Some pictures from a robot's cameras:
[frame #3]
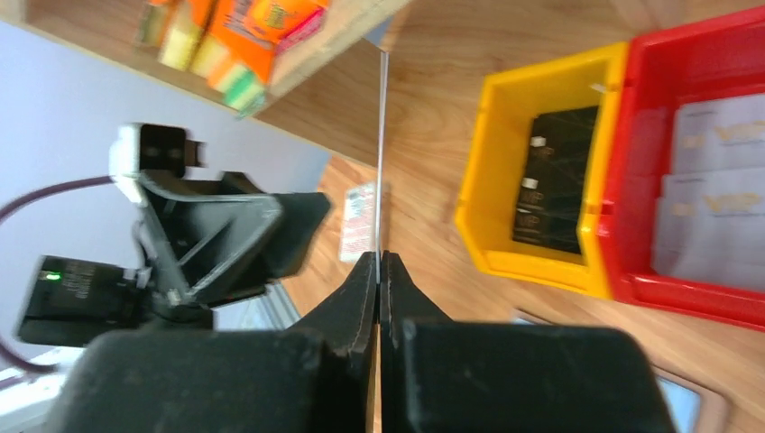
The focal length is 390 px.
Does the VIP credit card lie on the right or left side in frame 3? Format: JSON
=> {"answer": "right"}
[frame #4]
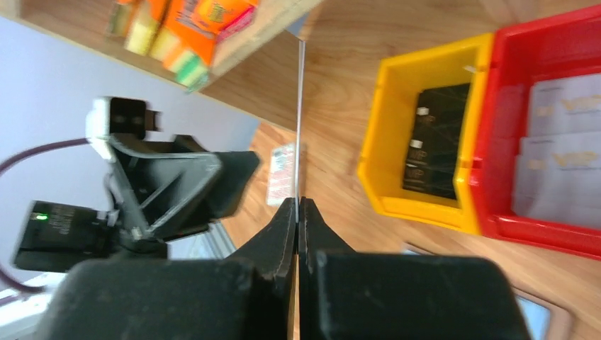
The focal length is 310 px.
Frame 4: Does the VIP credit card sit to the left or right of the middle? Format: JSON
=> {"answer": "right"}
